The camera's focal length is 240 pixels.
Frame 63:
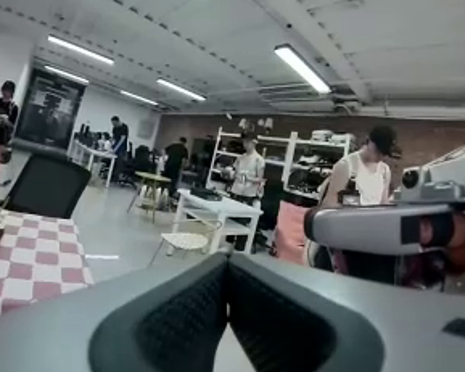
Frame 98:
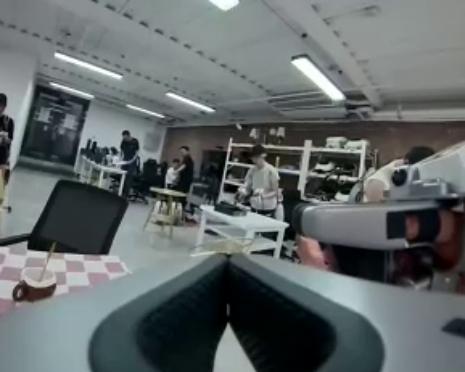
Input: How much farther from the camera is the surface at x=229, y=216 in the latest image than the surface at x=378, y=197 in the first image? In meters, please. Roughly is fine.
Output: 1.0
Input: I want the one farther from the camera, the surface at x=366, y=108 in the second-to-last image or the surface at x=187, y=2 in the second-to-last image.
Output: surface at x=366, y=108 in the second-to-last image
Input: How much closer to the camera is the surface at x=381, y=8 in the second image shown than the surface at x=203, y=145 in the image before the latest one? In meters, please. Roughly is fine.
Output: 3.3
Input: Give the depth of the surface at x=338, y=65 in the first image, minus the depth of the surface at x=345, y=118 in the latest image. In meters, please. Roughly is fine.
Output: -1.3
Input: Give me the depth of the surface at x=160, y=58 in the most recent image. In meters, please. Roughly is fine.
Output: 3.6
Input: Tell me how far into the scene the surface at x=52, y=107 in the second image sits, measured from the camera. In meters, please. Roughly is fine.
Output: 4.4
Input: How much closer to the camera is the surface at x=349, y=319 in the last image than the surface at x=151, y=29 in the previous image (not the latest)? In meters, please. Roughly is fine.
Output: 2.8
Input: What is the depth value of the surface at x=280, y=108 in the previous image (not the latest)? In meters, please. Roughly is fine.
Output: 4.7
